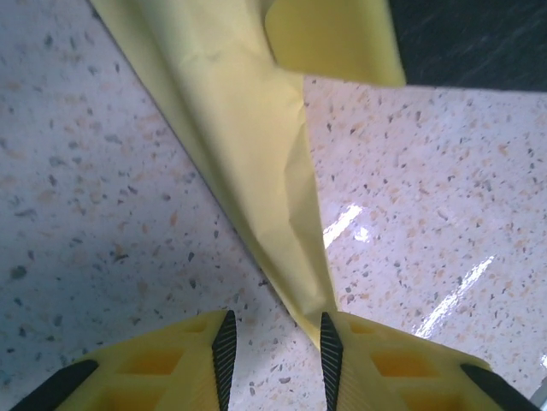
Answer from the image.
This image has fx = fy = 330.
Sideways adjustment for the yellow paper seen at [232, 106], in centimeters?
left by 1.3 cm
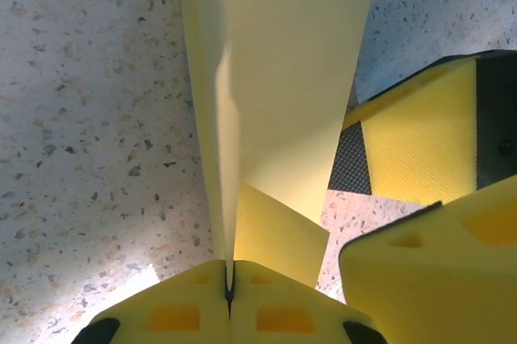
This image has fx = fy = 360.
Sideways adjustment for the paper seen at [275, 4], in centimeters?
right by 1.5 cm
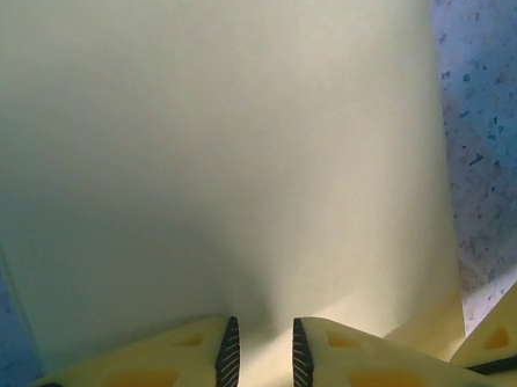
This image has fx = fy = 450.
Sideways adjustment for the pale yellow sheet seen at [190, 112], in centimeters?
left by 1.4 cm
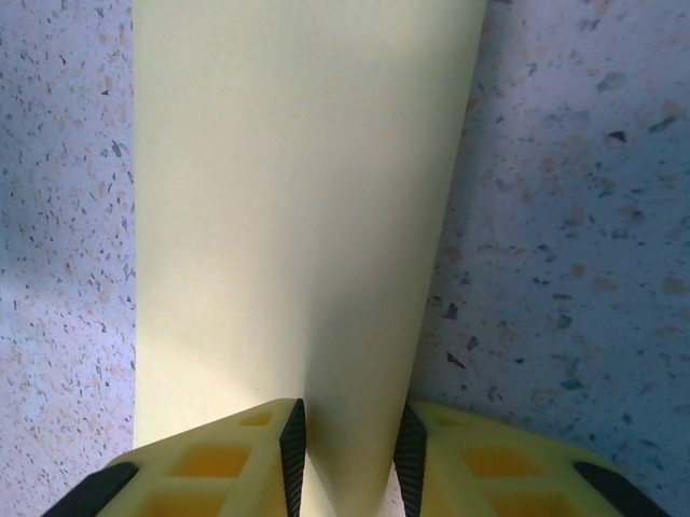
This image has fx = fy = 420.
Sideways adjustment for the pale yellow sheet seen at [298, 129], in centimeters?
left by 1.2 cm
